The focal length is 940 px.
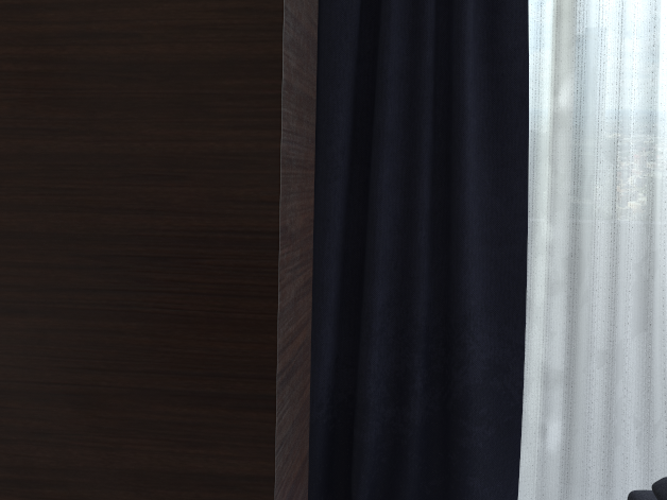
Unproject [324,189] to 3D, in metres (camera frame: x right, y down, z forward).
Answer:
(-0.03, -0.20, 3.15)

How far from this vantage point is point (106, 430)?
5.35 ft

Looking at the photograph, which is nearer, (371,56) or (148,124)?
(148,124)

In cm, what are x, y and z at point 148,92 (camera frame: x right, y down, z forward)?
(-32, -27, 158)

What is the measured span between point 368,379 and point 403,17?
1219 mm

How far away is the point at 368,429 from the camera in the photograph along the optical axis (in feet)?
10.5

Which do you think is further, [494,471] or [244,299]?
[494,471]

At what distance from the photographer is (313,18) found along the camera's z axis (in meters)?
1.92

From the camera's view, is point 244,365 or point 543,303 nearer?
point 244,365

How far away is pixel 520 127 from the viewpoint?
3.12 meters

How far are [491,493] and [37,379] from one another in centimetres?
201

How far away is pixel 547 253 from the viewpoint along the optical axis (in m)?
3.25

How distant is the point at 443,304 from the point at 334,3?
3.54 ft

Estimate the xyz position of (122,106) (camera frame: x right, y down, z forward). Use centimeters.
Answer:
(-36, -25, 158)

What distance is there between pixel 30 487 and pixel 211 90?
774 mm

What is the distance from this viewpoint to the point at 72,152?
5.25 feet

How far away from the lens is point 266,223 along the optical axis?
157 centimetres

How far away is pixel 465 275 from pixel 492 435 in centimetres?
56

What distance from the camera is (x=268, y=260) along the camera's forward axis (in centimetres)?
158

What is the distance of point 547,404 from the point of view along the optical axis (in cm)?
329

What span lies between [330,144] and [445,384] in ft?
2.99
